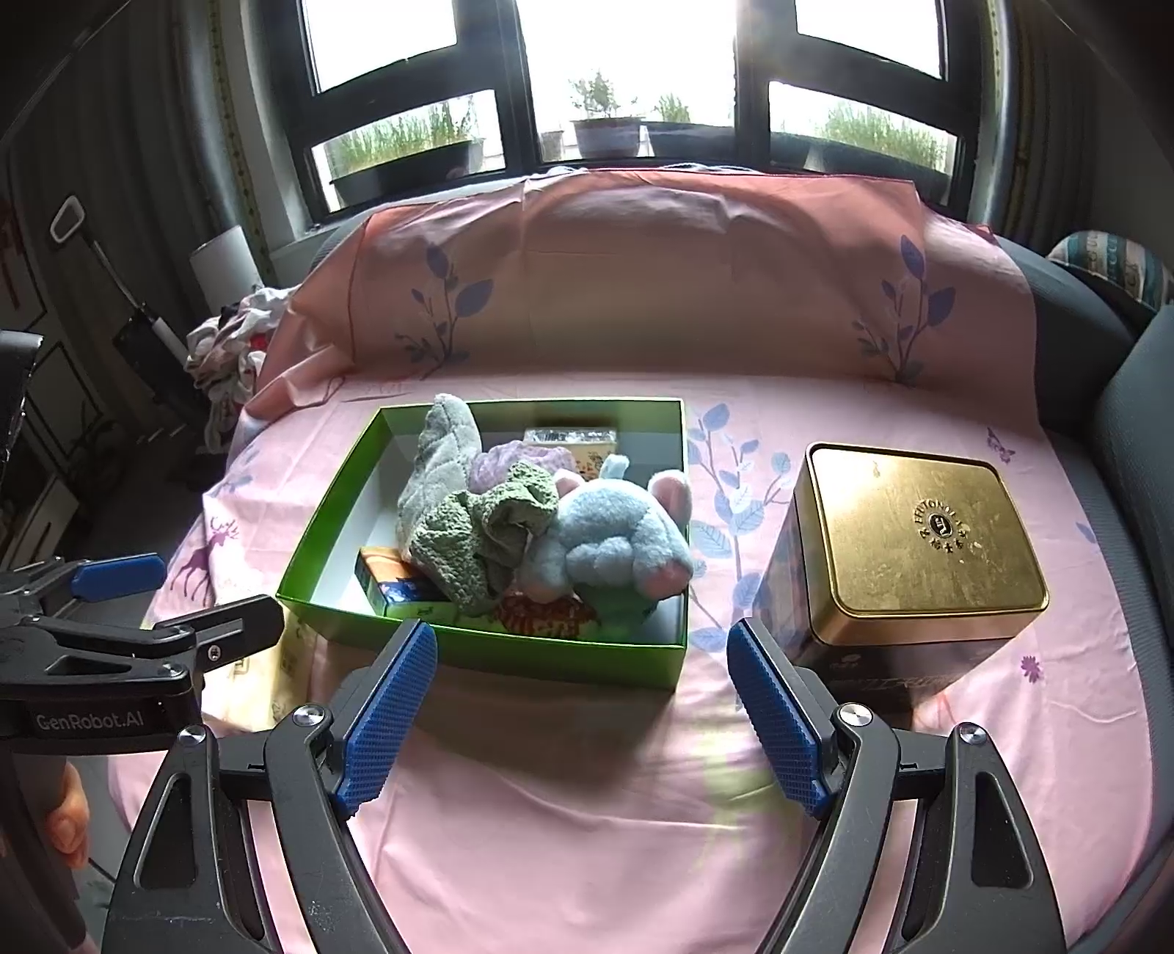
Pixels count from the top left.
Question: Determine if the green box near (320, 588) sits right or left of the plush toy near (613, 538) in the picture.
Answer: left

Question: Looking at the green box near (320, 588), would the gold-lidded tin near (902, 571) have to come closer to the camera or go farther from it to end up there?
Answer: farther

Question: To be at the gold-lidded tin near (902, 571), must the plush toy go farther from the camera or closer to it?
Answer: closer

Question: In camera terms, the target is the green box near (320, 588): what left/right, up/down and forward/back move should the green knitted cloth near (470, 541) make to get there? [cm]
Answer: 14.2 left / 4.5 down / 5.4 forward

